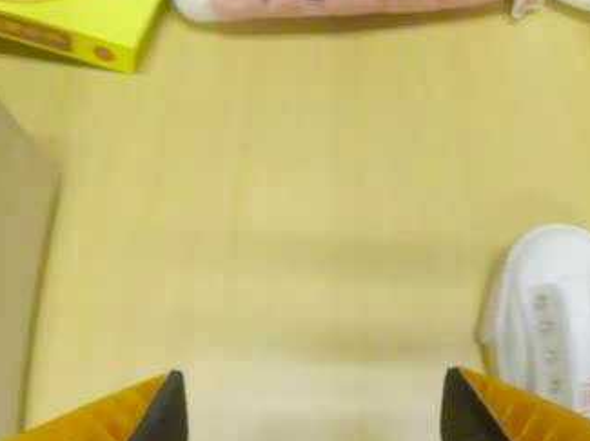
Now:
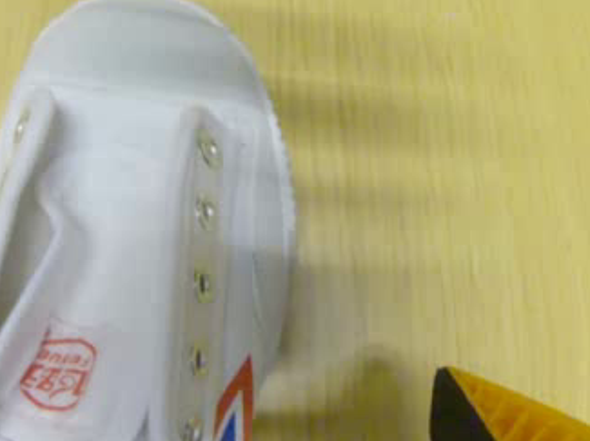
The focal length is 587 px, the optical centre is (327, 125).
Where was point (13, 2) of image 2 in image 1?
[465, 226]
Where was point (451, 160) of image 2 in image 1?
out of view
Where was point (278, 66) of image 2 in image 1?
out of view
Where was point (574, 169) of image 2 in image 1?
out of view
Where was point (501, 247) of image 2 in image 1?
out of view
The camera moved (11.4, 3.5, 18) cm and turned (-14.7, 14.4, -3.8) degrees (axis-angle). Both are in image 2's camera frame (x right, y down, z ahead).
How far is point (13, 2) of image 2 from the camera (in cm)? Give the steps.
Match in image 1: (465, 226)
Lens distortion: too large to triangulate
Depth by eye ≈ 19.9 cm
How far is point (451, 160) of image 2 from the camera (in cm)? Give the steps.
Match in image 1: out of view, so can't triangulate
Depth by eye ≈ 20.7 cm
